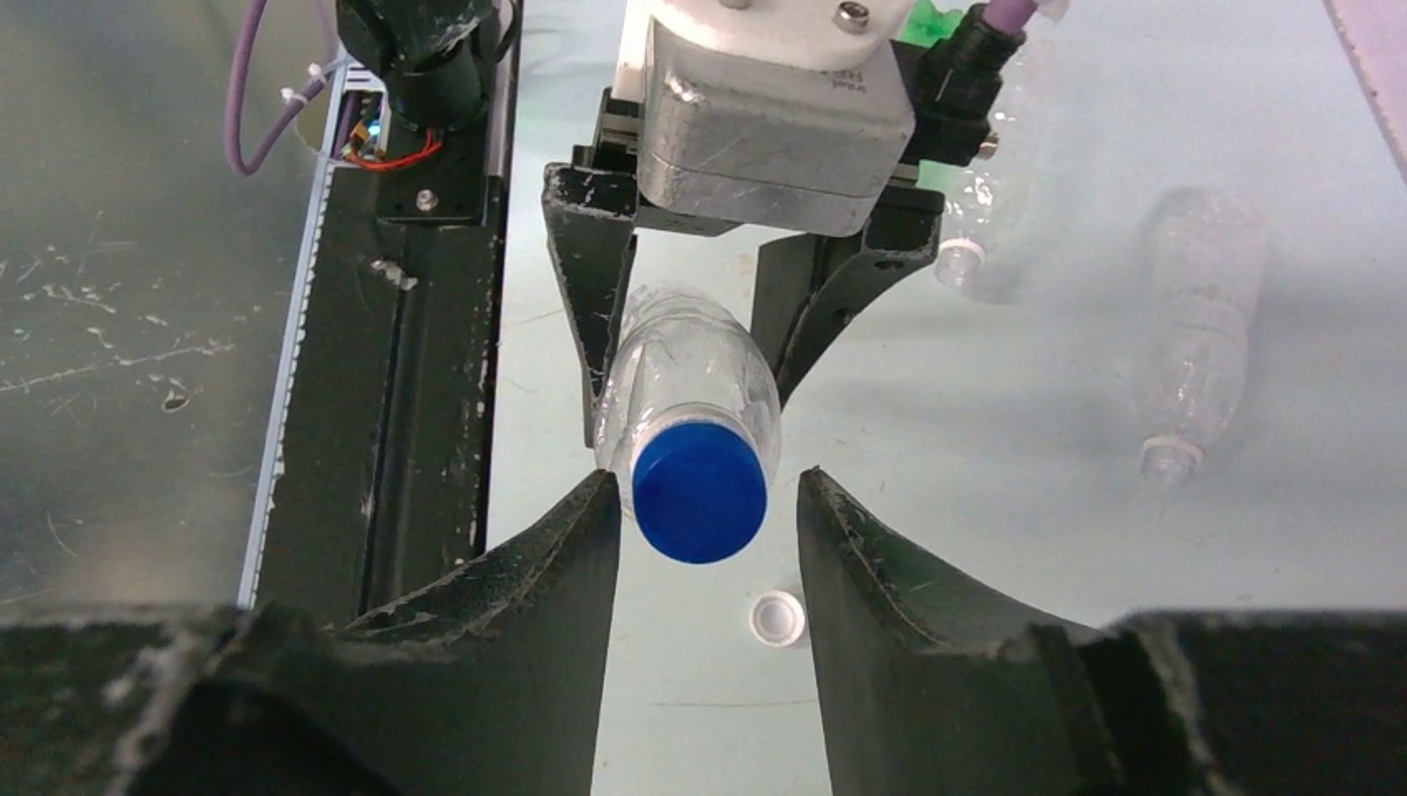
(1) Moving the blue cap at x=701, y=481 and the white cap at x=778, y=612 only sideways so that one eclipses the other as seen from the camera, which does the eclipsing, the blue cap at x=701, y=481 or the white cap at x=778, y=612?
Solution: The blue cap.
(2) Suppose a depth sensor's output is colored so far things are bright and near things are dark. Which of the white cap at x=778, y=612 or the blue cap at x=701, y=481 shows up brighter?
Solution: The white cap.
